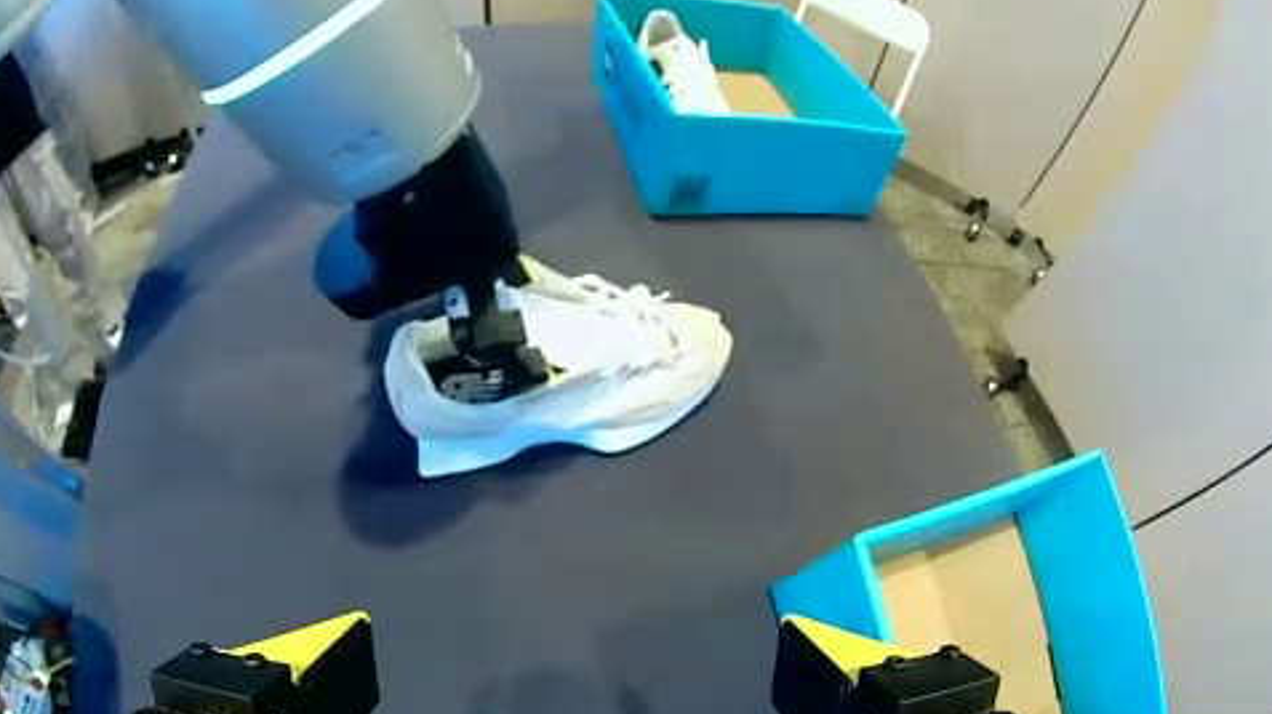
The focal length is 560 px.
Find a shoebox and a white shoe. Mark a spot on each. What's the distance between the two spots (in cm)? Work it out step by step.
Shoebox: pixel (1017, 571), depth ≈ 41.6 cm
White shoe: pixel (638, 358), depth ≈ 42.0 cm
Gap in the image plane ≈ 43.7 cm
Depth gap = 42.0 - 41.6 = 0.4 cm
Distance = √(gap in the image plane² + depth gap²) = √(43.7² + 0.4²) = 43.7 cm
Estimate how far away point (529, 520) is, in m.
0.434
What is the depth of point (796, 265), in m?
0.578
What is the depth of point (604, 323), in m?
0.408
